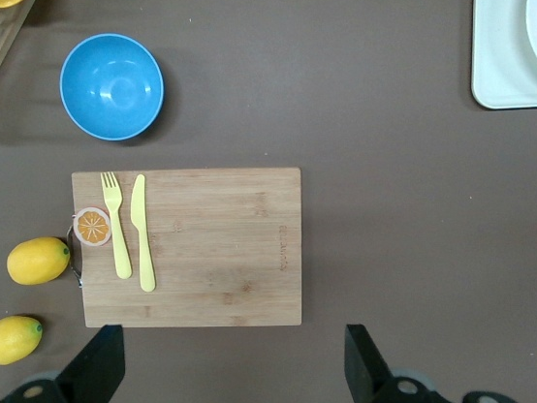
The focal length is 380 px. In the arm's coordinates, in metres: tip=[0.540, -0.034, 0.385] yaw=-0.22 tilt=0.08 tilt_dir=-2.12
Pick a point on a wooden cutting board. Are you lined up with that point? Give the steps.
Wooden cutting board: at (224, 226)
Spot straight below the gripper: (258, 191)
Error right in the image ≈ -0.050 m
Error up in the image ≈ -0.050 m
Image right, in the arm's axes = (cos(yaw), sin(yaw)) = (cos(-0.22), sin(-0.22)) = (0.976, -0.218)
Image up, in the arm's axes = (-sin(yaw), cos(yaw)) = (0.218, 0.976)
Move = error right × image right + error up × image up = -0.050 × (0.976, -0.218) + (-0.050) × (0.218, 0.976) = (-0.060, -0.038) m
New position = tip + move = (0.540, -0.034) + (-0.060, -0.038) = (0.480, -0.072) m
Distance to move = √((-0.060)² + (-0.038)²) = 0.071 m
Lined up (within 0.02 m)? 0.071 ≥ 0.02, so no
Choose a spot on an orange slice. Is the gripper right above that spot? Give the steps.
Orange slice: at (91, 223)
Spot straight below the gripper: (258, 191)
Error right in the image ≈ -0.243 m
Error up in the image ≈ -0.041 m
Image right, in the arm's axes = (cos(yaw), sin(yaw)) = (cos(-0.22), sin(-0.22)) = (0.976, -0.218)
Image up, in the arm's axes = (-sin(yaw), cos(yaw)) = (0.218, 0.976)
Move = error right × image right + error up × image up = -0.243 × (0.976, -0.218) + (-0.041) × (0.218, 0.976) = (-0.246, 0.013) m
New position = tip + move = (0.540, -0.034) + (-0.246, 0.013) = (0.294, -0.021) m
Distance to move = √((-0.246)² + 0.013²) = 0.246 m
Lined up (within 0.02 m)? 0.246 ≥ 0.02, so no
